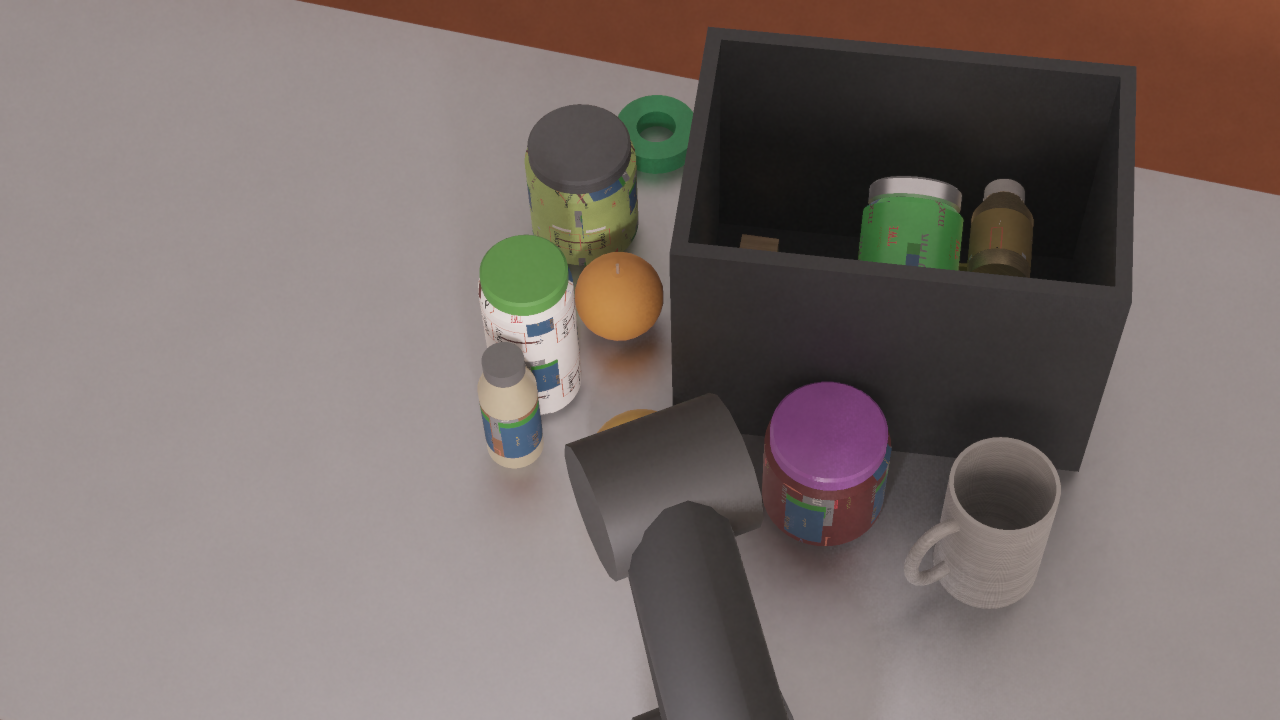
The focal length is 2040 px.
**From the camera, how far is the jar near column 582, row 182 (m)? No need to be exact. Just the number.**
1.5

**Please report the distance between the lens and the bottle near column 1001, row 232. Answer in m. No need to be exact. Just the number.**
1.5

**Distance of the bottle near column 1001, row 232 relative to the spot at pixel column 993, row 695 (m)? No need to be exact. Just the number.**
0.3

